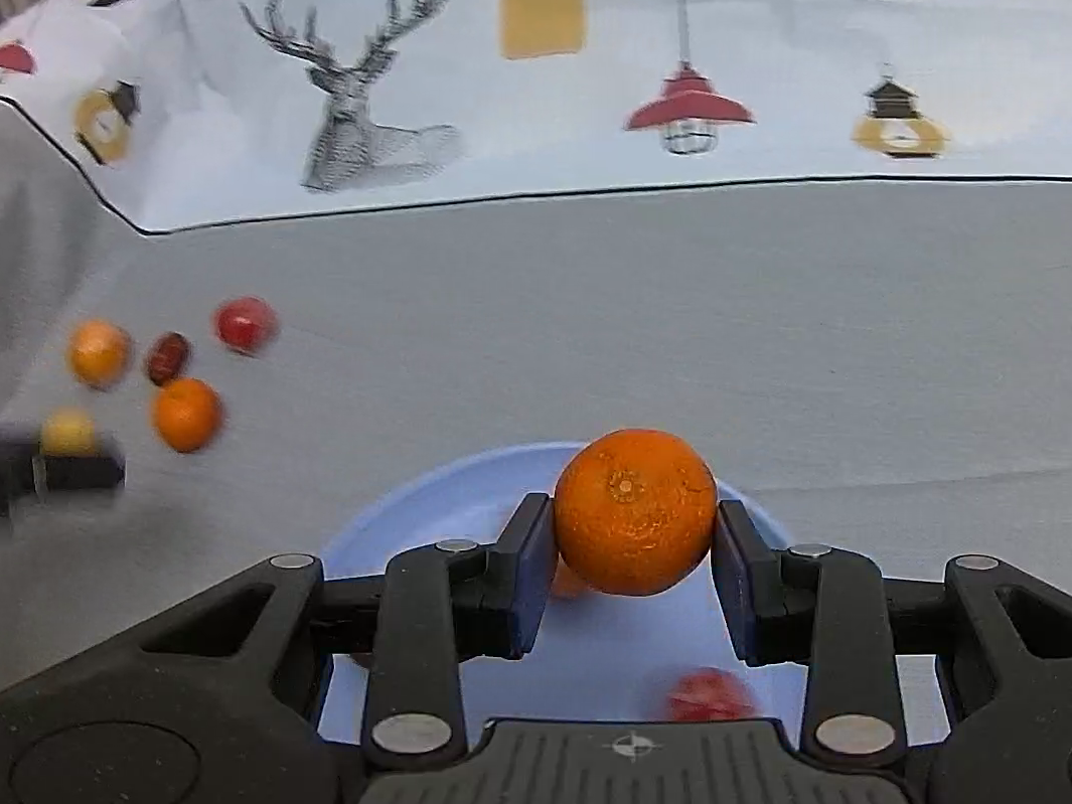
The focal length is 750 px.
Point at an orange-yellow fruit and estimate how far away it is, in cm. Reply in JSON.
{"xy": [633, 502], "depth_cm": 13.8}
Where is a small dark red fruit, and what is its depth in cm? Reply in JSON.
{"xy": [169, 352], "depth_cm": 37.1}
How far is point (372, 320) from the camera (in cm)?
39.4
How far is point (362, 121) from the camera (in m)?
0.52
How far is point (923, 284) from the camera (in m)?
0.37
